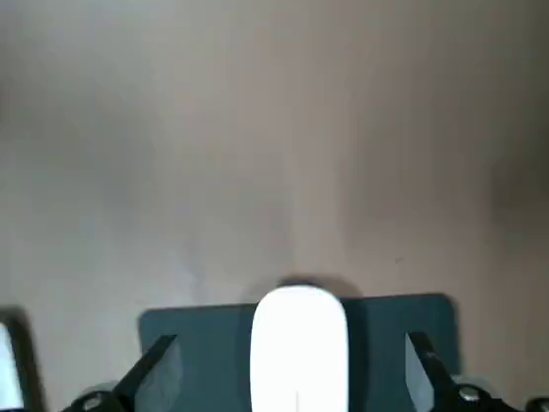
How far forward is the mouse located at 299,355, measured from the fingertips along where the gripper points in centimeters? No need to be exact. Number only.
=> 7
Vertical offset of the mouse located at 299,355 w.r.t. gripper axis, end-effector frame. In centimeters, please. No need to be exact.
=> 4 down
